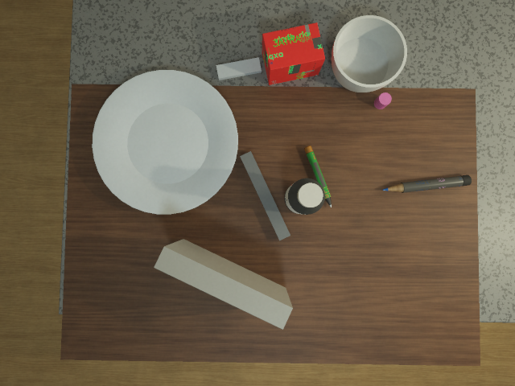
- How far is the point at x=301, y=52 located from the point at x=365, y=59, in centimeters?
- Approx. 11.8cm
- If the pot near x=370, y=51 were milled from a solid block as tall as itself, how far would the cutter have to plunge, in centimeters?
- Approx. 4.2cm
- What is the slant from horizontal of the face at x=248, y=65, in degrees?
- Approx. 0 degrees
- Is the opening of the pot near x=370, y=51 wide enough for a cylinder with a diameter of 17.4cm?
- No
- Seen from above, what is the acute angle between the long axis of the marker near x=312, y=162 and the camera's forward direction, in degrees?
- Approx. 18 degrees
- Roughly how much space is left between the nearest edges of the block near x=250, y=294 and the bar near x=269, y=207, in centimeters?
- Approx. 6.1cm
